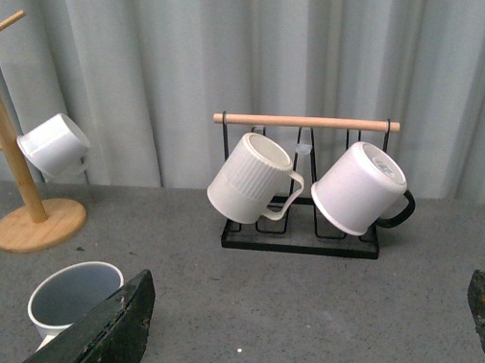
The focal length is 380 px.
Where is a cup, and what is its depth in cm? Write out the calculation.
Location: (257, 167)
Opposite edges: (234, 220), (282, 148)
Size in pixels = √((282 − 234)² + (220 − 148)²) = 87 px
Real size ≈ 11.5 cm
Depth = focal length × real size / size in pixels = 380 × 11.5 / 87 = 50.2 cm
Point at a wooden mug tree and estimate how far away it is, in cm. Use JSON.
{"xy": [39, 225], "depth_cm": 58.7}
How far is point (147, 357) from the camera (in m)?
0.400
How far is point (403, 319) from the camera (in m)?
0.443
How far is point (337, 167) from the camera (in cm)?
47.8
